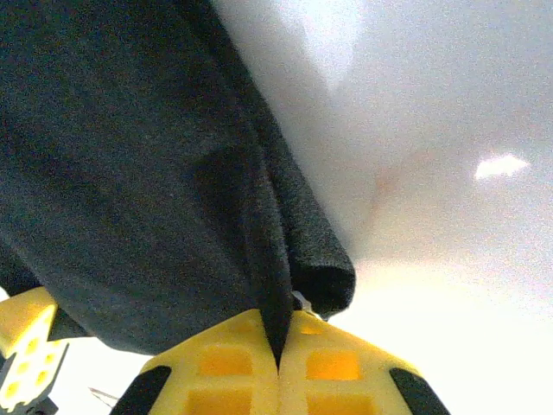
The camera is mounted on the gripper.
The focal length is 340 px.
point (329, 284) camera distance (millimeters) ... 96
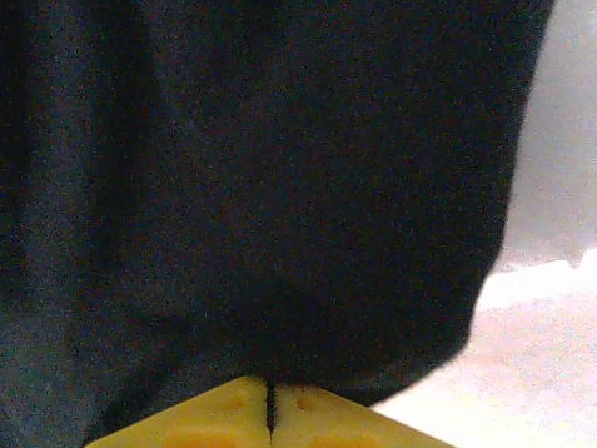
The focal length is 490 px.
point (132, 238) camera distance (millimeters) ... 109
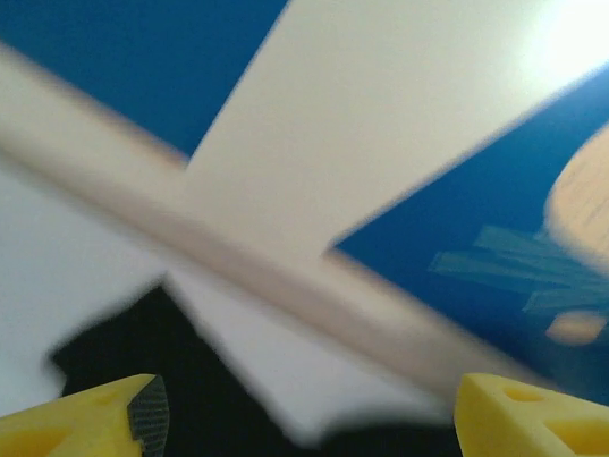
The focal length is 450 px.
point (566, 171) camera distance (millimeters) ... 238
